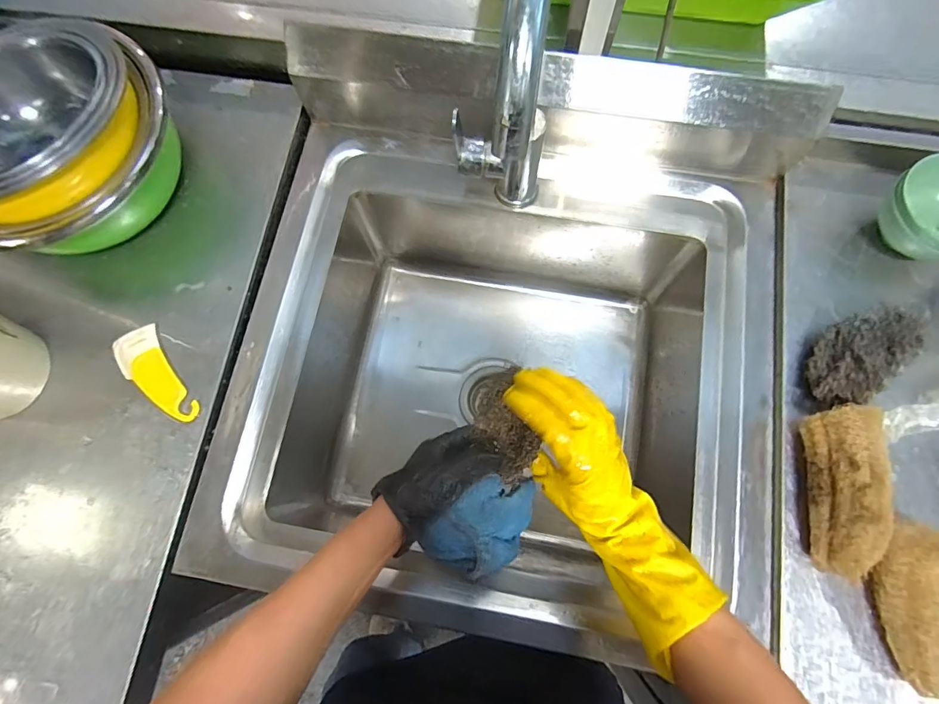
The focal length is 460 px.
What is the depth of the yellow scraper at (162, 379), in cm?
51.3
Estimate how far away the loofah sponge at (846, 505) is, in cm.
43.3
